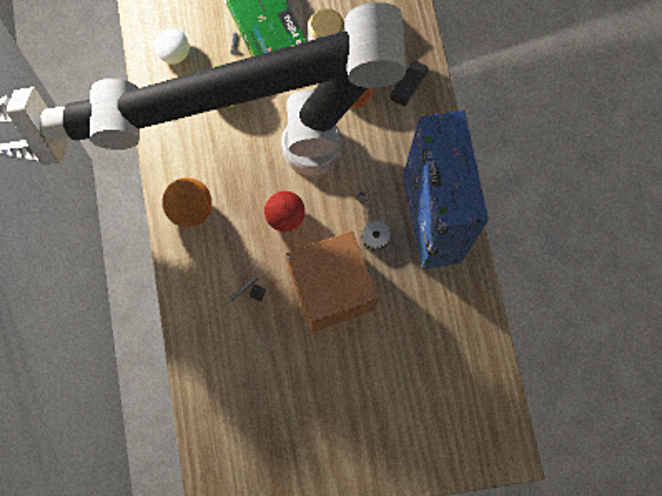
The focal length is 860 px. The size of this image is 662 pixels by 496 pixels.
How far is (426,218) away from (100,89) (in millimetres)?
494

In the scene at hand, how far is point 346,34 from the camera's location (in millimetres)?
1083

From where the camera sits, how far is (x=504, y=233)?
7.648 feet

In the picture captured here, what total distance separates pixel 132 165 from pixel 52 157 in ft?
3.679

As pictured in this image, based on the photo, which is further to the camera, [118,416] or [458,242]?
[118,416]

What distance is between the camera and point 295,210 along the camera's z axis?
1.303 m

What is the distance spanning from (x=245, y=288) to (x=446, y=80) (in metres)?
0.470

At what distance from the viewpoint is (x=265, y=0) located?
4.659 ft

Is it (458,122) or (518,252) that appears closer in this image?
(458,122)

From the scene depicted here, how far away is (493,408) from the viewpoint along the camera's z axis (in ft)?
4.194

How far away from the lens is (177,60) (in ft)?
4.587

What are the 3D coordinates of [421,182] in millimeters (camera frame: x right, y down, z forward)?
(125, -91, 1228)

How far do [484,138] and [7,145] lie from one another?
1450 mm

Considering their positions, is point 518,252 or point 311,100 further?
point 518,252

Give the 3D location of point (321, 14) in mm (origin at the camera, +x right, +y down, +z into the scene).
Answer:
(-15, -347, 1306)

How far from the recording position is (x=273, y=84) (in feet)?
3.666

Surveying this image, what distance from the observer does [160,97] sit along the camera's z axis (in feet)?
3.823
